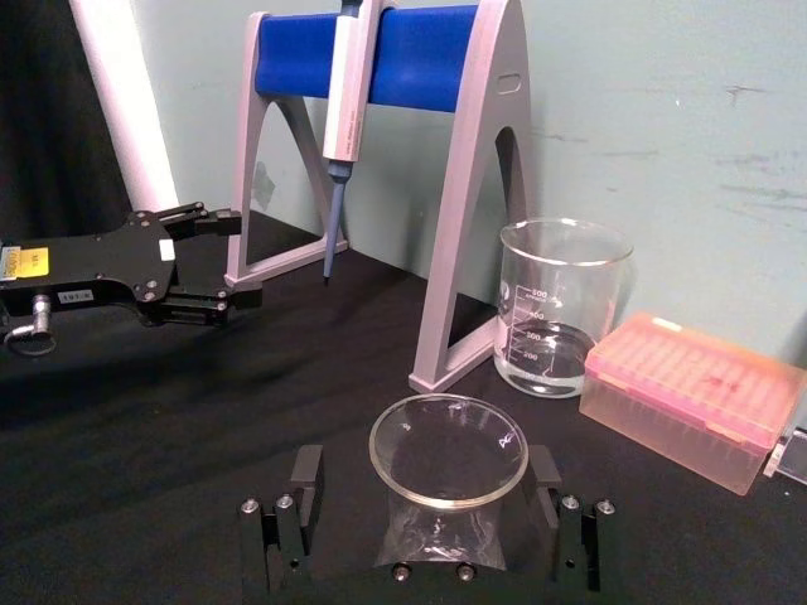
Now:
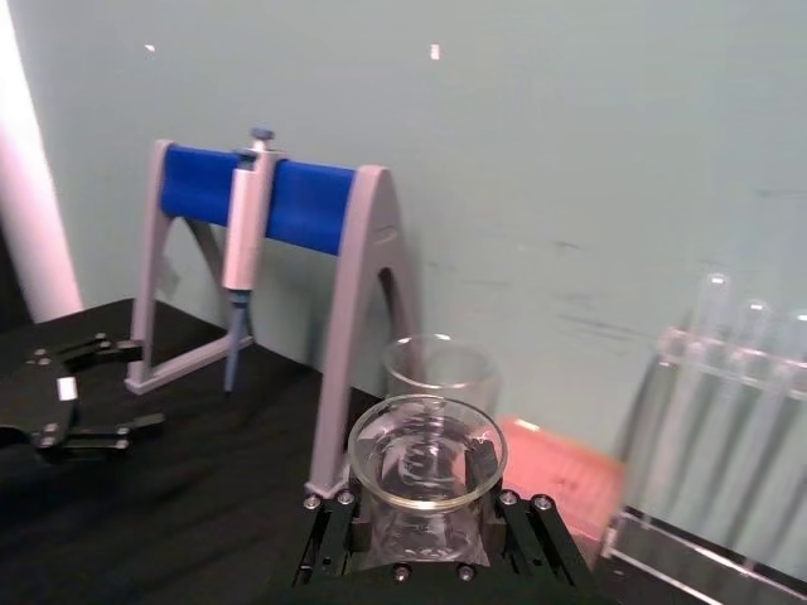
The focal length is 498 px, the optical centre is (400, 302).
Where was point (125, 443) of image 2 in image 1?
[224, 305]
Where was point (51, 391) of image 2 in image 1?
[151, 251]
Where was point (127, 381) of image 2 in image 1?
[226, 276]
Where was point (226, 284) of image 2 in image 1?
[325, 155]
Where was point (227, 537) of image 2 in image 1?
[327, 421]
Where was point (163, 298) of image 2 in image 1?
[258, 208]
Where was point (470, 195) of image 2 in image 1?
[614, 41]
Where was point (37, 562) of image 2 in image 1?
[146, 427]
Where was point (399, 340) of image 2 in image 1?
[515, 224]
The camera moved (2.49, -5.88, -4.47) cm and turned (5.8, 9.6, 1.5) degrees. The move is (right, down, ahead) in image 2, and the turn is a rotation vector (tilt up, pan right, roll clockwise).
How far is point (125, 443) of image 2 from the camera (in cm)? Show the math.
Match in image 1: (224, 305)
Lens distortion: small
Without the rotation = (224, 305) rotated by (-5.8, -9.6, -1.5) degrees = (122, 364)
Disparity in y = 364 - 443 = -79 px
Pixels from centre = 364 - 302 = 62 px
Depth = (focal length * move down - pixels from centre * move ahead) / disparity = (498 * (-5.88) - 62 * (-4.47)) / (-79) = (-2928.24 - (-277.14)) / (-79) = -2651.1 / (-79) = 33.6 cm
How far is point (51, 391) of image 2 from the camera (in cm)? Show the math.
Match in image 1: (151, 251)
Lens distortion: small
Without the rotation = (151, 251) rotated by (-5.8, -9.6, -1.5) degrees = (37, 307)
Disparity in y = 307 - 391 = -84 px
Pixels from centre = 307 - 302 = 5 px
Depth = (focal length * move down - pixels from centre * move ahead) / disparity = (498 * (-5.88) - 5 * (-4.47)) / (-84) = (-2928.24 - (-22.35)) / (-84) = -2905.89 / (-84) = 34.6 cm
